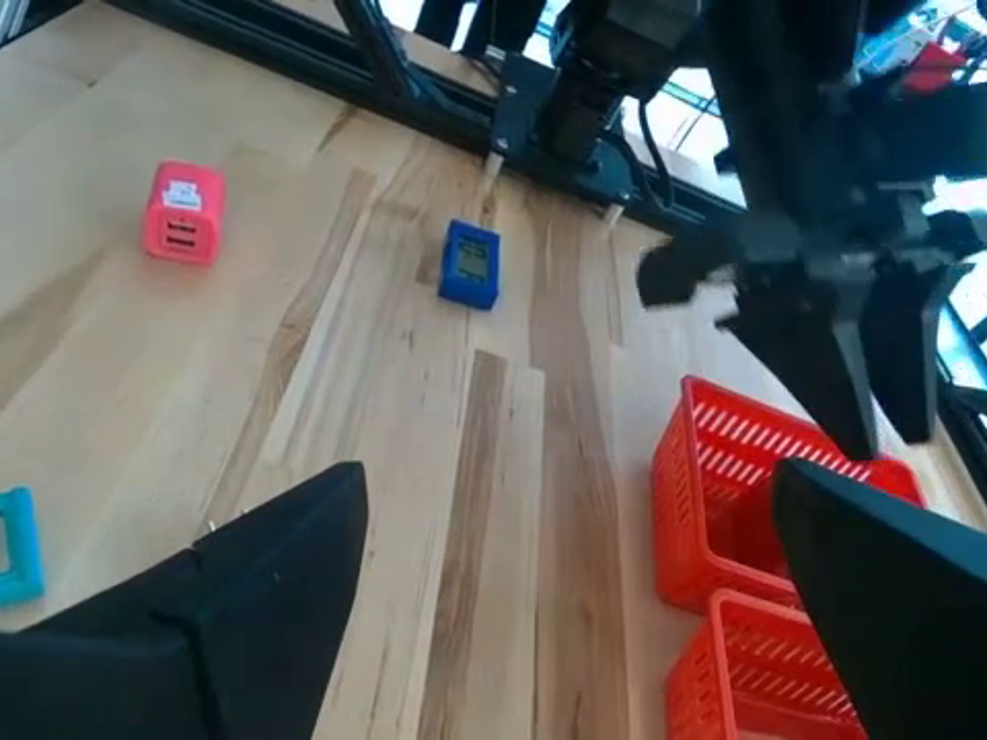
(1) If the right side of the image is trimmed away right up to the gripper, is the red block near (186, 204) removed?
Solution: no
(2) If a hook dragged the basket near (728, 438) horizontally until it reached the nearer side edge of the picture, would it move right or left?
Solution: right
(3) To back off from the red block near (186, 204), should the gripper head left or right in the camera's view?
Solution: right
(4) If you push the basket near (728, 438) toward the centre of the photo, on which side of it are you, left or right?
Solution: right
